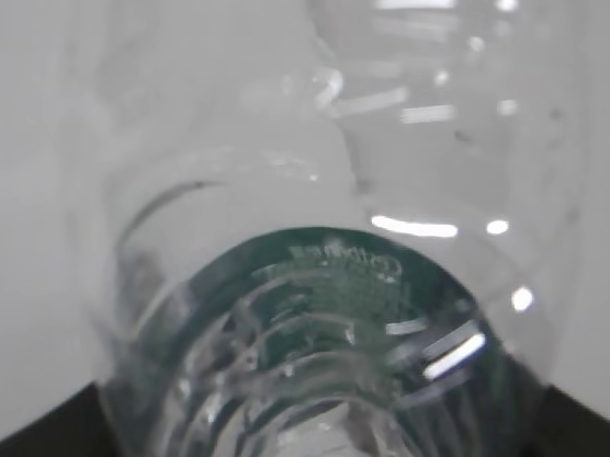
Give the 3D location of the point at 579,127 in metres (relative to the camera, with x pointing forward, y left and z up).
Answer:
(0.351, -0.180, 0.066)

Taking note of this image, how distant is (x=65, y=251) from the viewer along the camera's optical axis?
0.999ft

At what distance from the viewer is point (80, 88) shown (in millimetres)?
321

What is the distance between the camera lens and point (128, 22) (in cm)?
33.8

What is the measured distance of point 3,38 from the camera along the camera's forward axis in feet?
0.971

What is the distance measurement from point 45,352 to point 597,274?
0.317 meters

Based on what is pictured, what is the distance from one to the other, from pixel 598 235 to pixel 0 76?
1.173ft

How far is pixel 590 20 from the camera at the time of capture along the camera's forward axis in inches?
14.18

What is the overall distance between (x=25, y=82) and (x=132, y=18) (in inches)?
3.11

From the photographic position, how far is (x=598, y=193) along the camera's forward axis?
0.337 meters

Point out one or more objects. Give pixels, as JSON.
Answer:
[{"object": "bottle", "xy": [335, 329]}]

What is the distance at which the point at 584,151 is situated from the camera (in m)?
0.346

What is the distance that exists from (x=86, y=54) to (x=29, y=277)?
5.37 inches

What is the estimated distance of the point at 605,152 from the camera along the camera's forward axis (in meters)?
0.340

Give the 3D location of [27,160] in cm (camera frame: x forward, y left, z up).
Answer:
(29.8, 15.1, 3.7)
